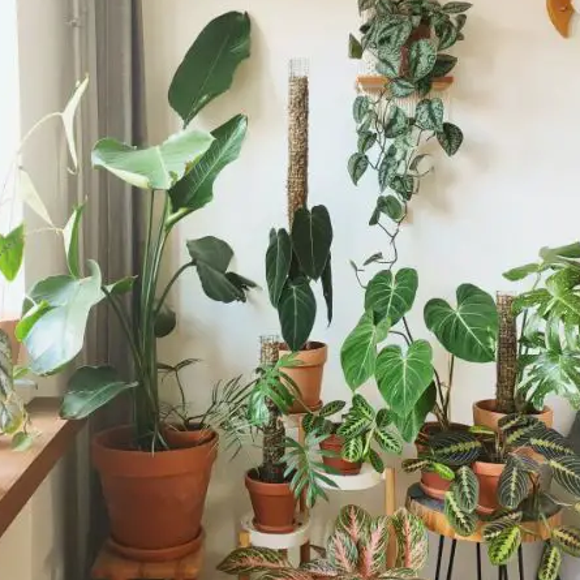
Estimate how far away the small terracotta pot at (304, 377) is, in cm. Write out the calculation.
Edges: (310, 341), (310, 411)
Actual span: about 18.5 cm
Span in pixels = 411 - 341 = 70 px
Focal length: about 800 px
Distance from the camera = focal length * actual span / span in pixels = 800 * 18.5 / 70 = 211.4 cm
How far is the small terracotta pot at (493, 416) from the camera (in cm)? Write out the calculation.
Edges: (472, 411), (553, 423)
Actual span: about 21.5 cm
Span in pixels = sqrt((553 - 472)^2 + (423 - 411)^2) = 82 px
Distance from the camera = focal length * actual span / span in pixels = 800 * 21.5 / 82 = 209.8 cm
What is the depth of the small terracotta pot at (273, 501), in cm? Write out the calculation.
Edges: (256, 469), (256, 529)
Actual span: about 15.5 cm
Span in pixels = 529 - 469 = 60 px
Distance from the camera = focal length * actual span / span in pixels = 800 * 15.5 / 60 = 206.7 cm
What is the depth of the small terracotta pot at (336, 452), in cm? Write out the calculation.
Edges: (327, 437), (357, 474)
Actual span: about 12.4 cm
Span in pixels = sqrt((357 - 327)^2 + (474 - 437)^2) = 48 px
Distance from the camera = focal length * actual span / span in pixels = 800 * 12.4 / 48 = 206.7 cm
